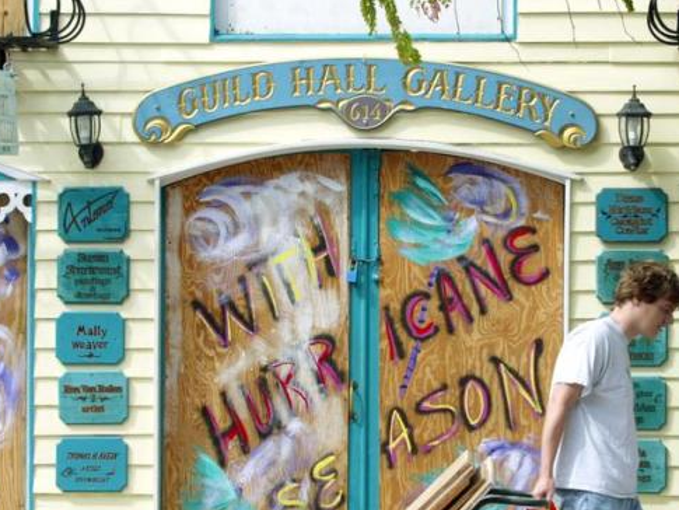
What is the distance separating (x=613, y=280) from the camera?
28.8ft

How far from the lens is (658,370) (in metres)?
8.77

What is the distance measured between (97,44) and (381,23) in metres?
1.37

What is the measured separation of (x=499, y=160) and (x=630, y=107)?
663mm

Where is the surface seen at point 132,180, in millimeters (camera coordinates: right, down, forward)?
(-991, -358, 8912)

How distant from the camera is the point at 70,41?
8953 mm

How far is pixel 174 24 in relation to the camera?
29.4ft

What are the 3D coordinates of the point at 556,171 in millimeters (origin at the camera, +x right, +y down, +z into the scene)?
(1029, -395, 8810)

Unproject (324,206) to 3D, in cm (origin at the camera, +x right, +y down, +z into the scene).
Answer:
(-7, -23, 893)

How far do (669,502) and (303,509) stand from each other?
174cm

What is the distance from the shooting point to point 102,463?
8.82m

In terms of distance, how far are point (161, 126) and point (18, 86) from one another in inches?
28.6

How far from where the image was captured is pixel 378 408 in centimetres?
884

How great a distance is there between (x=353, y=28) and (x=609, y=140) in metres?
1.35

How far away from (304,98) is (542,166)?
46.2 inches

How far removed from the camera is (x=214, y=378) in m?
8.92

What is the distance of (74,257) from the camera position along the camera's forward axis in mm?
8865

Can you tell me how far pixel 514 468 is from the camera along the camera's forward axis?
8844mm
